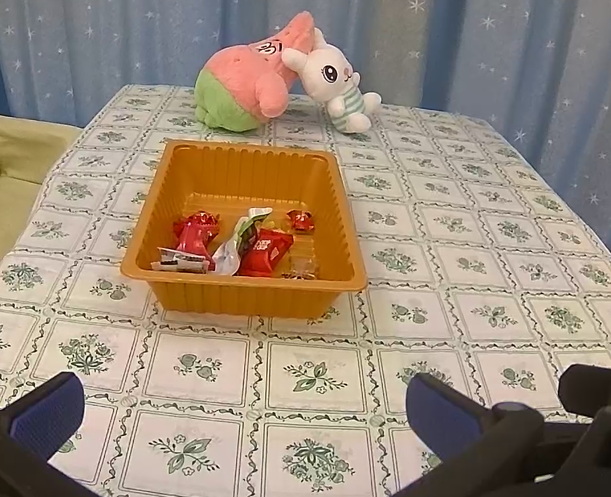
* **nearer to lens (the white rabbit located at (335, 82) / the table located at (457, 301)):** table
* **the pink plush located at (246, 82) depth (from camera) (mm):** 742
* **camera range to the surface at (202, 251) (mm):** 499
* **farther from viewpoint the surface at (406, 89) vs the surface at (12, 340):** surface at (406, 89)
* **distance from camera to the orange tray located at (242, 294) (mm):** 440
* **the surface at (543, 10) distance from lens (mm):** 940
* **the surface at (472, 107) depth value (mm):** 1088
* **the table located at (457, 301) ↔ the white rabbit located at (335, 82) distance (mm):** 442
